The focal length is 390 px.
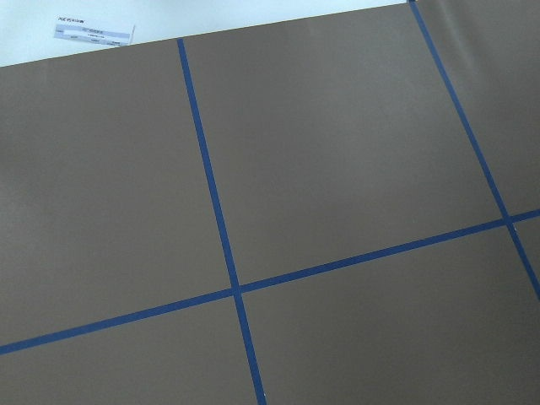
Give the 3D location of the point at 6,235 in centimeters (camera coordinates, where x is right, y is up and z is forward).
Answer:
(-34.8, -4.2, 51.5)

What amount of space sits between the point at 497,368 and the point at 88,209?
582mm

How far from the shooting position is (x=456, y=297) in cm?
53.2

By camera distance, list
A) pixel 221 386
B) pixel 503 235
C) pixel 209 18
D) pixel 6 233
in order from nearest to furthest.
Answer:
pixel 221 386 → pixel 6 233 → pixel 503 235 → pixel 209 18

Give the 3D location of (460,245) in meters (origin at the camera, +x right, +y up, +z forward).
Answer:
(0.269, -0.059, 0.553)

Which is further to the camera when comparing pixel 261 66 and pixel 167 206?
pixel 261 66

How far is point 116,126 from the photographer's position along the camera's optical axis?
0.571m

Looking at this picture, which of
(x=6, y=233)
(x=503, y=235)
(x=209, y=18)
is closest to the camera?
(x=6, y=233)

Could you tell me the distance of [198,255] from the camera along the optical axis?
1.724 feet

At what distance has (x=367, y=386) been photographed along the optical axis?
1.614ft

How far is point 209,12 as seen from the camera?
2.518ft

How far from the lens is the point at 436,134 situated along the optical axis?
0.603 meters

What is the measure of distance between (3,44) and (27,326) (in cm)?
52.8

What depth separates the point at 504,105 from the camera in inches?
24.66

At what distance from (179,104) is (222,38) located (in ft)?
0.445

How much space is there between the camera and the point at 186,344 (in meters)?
0.492

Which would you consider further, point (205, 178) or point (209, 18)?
point (209, 18)

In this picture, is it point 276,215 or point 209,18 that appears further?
point 209,18

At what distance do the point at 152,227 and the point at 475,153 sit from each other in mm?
490

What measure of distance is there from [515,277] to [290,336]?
1.073 ft

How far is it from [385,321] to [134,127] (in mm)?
442

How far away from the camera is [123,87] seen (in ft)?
1.934

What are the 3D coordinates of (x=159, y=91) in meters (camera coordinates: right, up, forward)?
(-0.166, 0.170, 0.592)
